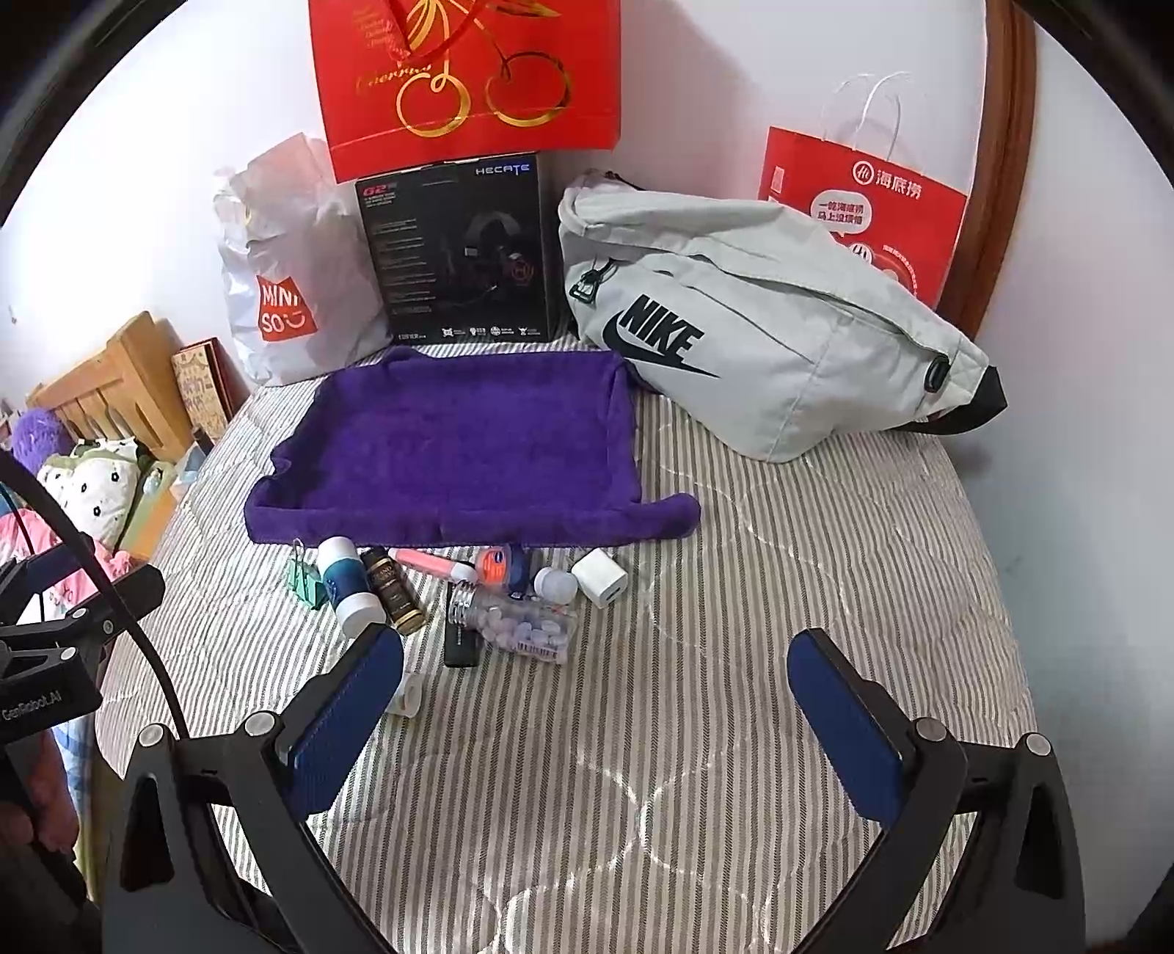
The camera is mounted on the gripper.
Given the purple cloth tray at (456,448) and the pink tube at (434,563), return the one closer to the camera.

the pink tube

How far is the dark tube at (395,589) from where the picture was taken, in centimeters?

around 30.4 centimeters

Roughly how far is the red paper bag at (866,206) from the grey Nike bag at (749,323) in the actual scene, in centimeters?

around 22.7 centimeters

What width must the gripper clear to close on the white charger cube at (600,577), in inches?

around 1.2 inches

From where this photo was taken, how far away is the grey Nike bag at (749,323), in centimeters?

around 32.4 centimeters

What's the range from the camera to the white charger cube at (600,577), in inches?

around 11.6 inches

